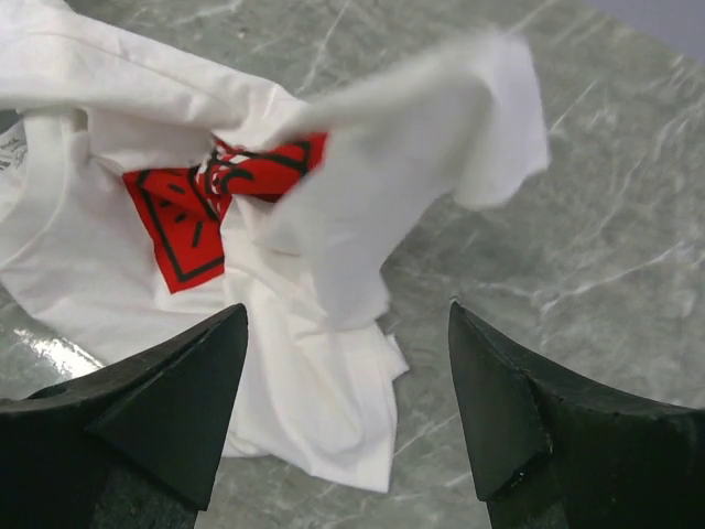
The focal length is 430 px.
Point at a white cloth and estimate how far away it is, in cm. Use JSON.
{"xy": [114, 101], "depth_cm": 32.9}
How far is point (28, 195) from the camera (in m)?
0.29
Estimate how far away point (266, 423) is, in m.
0.33
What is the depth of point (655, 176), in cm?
46.0
